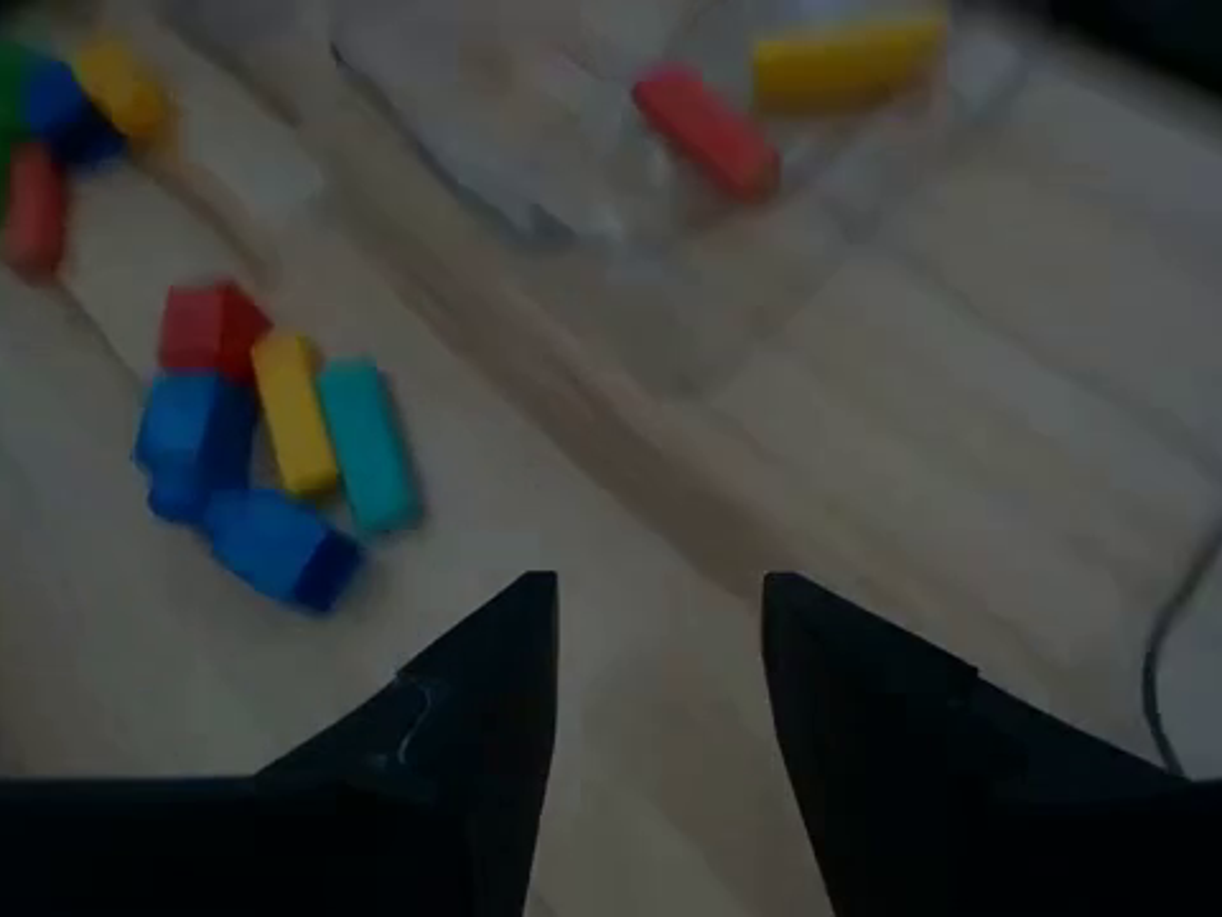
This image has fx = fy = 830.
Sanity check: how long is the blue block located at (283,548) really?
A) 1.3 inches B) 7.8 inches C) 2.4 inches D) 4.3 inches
C
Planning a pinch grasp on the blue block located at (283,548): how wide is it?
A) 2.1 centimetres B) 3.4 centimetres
B
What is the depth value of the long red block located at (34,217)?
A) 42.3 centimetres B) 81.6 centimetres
A
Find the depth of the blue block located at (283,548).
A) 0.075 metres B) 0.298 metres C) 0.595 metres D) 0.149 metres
B
